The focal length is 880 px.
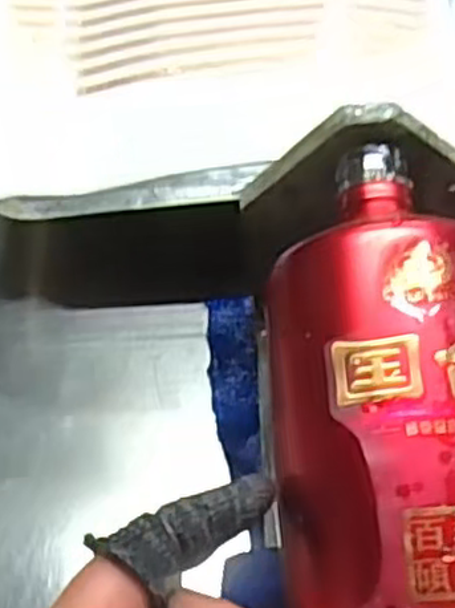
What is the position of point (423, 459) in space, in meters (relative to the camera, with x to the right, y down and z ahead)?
(0.054, 0.043, 0.235)

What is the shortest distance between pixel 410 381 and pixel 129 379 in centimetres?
19.5

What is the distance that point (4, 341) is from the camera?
0.427 m

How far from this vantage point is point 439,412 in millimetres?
239

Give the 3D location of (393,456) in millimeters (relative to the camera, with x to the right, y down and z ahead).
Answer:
(46, 42, 236)

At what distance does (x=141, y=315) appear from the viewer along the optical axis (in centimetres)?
42.7

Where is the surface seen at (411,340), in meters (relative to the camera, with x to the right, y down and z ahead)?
(0.053, 0.010, 0.247)

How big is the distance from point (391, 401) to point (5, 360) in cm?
23.5

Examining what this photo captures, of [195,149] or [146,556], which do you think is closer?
[146,556]

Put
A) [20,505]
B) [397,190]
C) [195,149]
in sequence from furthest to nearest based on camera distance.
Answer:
[195,149], [20,505], [397,190]

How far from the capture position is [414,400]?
24.1 cm

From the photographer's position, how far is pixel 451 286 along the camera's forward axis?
0.841 feet

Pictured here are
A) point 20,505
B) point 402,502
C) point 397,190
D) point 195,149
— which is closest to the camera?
point 402,502

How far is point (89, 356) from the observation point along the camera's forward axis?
0.417 meters

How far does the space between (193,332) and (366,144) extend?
0.143 m

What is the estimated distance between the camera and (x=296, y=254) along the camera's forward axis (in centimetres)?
28.6

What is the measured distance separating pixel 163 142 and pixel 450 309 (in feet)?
0.709

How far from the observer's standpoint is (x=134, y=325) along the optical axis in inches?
16.73

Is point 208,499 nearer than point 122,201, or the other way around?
point 208,499

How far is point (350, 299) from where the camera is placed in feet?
0.876

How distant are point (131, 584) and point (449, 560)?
0.278 feet

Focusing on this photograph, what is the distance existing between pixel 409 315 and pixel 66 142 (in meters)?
0.229

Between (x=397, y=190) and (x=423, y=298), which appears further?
(x=397, y=190)
